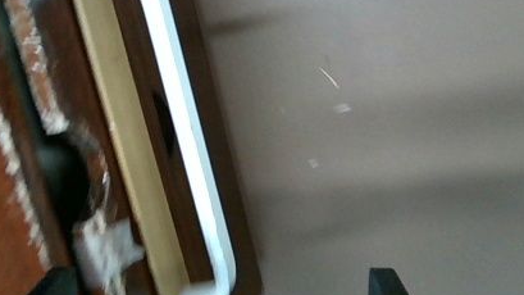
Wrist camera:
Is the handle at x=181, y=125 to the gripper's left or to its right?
Left

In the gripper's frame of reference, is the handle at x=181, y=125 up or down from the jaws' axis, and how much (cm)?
Up: 4.3 cm

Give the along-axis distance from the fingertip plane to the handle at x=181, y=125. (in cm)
5.6 cm

